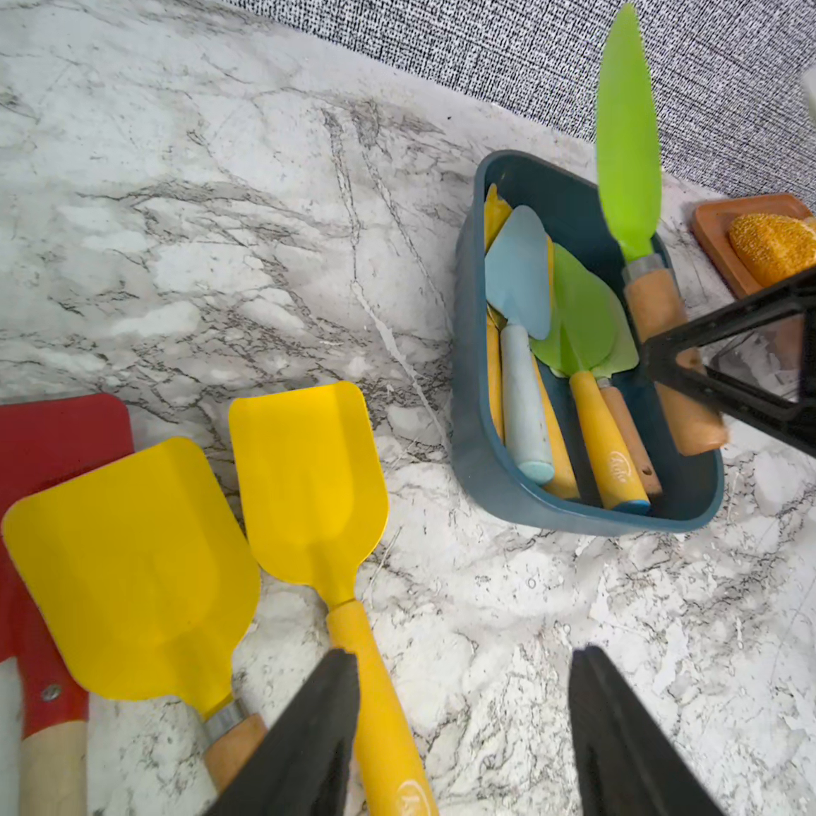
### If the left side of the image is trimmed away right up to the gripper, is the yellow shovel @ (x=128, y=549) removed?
Yes

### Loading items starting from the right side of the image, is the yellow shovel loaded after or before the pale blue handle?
After

